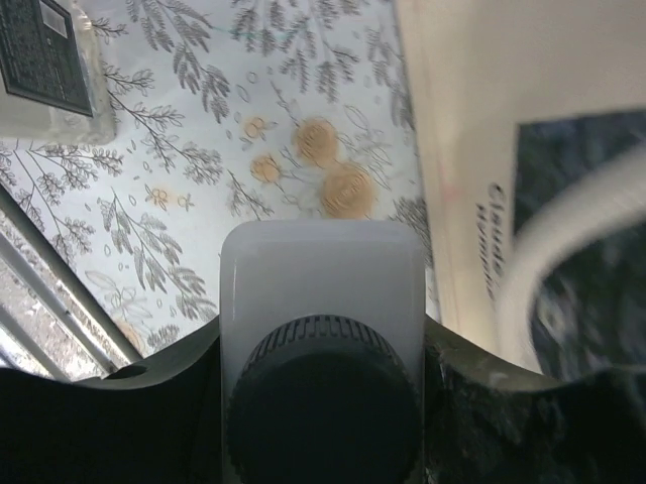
Determine the distance from the surface at (215, 54) to the floral-patterned tabletop @ (202, 171). [cm]

around 7.2 cm

With the dark cap @ (323, 403) as zero, what's the depth of the white bottle @ (321, 277), in cm?

around 2.1 cm

Tell me if the surface at (16, 334) is farther away than the book @ (45, 70). Answer yes or no.

yes

How far away from the viewer does the canvas bag @ (485, 121) sit, in cm?

around 22.8 cm

Give me the range from the camera to the surface at (480, 361). [cm]

around 8.0 cm

Would you say the surface at (183, 464) or the floral-patterned tabletop @ (202, 171) is farther from the camera?

the floral-patterned tabletop @ (202, 171)

Camera-to-surface at (215, 54) range, in cm?

around 24.0 cm

What is the distance between the book @ (45, 70) and the dark cap @ (323, 403), measured point to point, in cm?

around 17.9 cm

